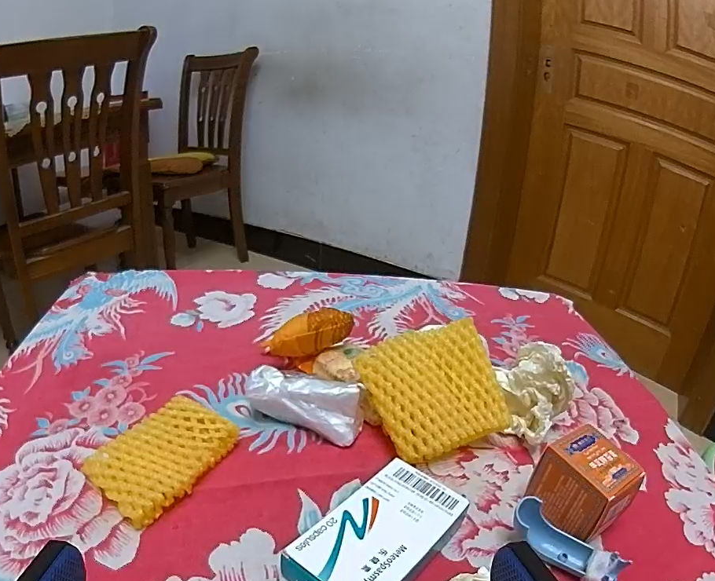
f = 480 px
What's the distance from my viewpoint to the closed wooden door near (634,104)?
About 134 centimeters
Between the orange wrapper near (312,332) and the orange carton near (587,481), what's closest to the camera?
The orange carton
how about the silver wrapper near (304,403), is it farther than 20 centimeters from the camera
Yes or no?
Yes
